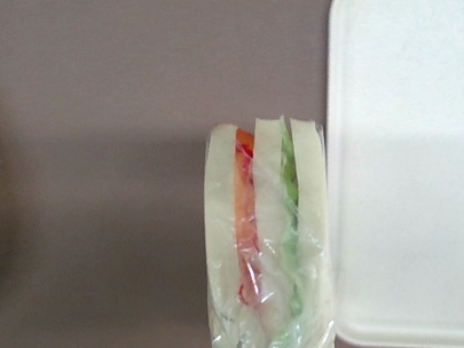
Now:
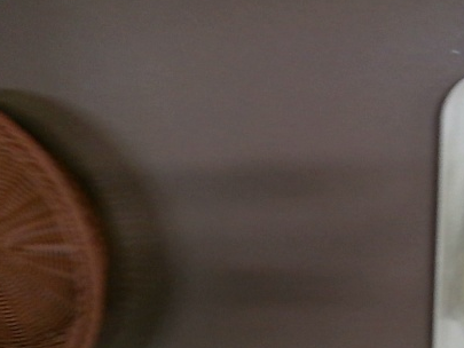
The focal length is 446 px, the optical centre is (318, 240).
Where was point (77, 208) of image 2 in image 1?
out of view
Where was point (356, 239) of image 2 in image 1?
hidden
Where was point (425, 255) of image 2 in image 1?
hidden
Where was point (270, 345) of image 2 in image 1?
[143, 291]
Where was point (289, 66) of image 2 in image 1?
out of view
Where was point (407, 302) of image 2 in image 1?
hidden
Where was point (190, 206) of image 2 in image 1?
[36, 121]
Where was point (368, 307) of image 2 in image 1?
hidden
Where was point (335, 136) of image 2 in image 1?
[208, 38]
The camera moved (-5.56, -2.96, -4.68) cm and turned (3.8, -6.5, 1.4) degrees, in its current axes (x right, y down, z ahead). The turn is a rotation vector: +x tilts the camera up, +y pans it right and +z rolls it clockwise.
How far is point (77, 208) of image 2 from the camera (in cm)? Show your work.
In image 1: out of view, so can't triangulate
Depth ≈ 35.2 cm
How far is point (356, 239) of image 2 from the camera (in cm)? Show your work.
In image 1: hidden, so can't triangulate
Depth ≈ 37.7 cm
